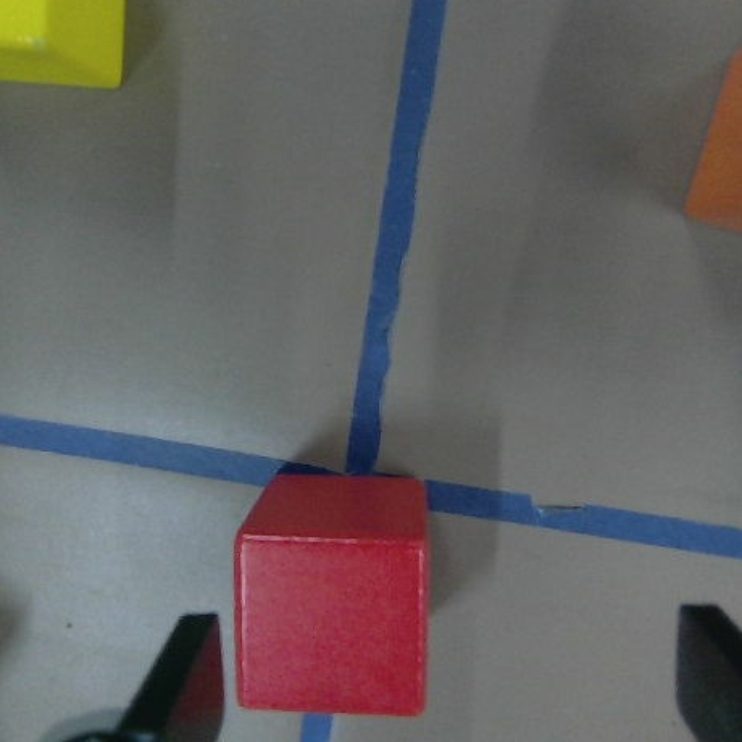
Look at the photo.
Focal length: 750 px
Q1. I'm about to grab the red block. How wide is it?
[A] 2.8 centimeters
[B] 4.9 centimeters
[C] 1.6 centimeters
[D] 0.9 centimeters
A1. B

